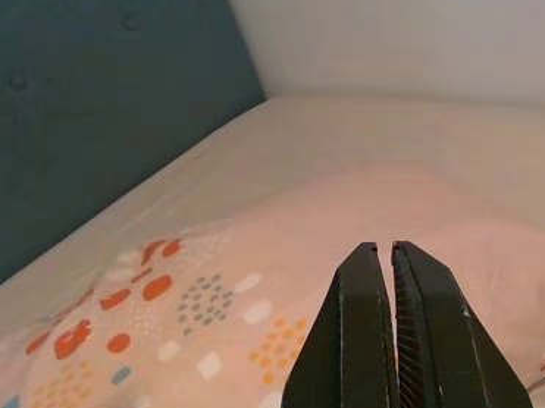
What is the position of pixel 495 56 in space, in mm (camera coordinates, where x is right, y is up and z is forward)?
(314, 208, 807)

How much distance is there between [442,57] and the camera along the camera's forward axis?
2.827 feet

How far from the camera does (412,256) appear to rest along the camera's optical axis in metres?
0.098

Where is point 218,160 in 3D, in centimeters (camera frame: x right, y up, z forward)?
(-8.9, 7.4, 101.3)

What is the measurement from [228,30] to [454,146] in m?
0.548

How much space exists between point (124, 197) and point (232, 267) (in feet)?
1.827

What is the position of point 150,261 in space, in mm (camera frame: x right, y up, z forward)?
(-119, -57, 603)

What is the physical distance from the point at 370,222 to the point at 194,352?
18.8 centimetres

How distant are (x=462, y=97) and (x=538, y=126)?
154mm

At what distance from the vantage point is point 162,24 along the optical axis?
104.3 cm

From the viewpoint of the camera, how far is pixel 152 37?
3.395 feet

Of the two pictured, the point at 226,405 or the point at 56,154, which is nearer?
the point at 226,405

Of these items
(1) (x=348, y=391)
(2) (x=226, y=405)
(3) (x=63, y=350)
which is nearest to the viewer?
(1) (x=348, y=391)

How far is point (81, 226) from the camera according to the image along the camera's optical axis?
39.25 inches

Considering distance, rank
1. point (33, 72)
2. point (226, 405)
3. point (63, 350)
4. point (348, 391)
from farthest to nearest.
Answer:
point (33, 72) → point (63, 350) → point (226, 405) → point (348, 391)

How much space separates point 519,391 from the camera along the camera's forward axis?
7.3 cm

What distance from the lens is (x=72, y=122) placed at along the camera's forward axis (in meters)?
0.967

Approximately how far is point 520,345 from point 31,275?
0.722 metres

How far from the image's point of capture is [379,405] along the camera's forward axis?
71 millimetres

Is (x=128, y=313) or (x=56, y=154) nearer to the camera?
(x=128, y=313)

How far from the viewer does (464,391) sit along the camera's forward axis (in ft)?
0.236

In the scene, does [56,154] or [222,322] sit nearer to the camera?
[222,322]

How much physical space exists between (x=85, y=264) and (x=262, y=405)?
538 mm
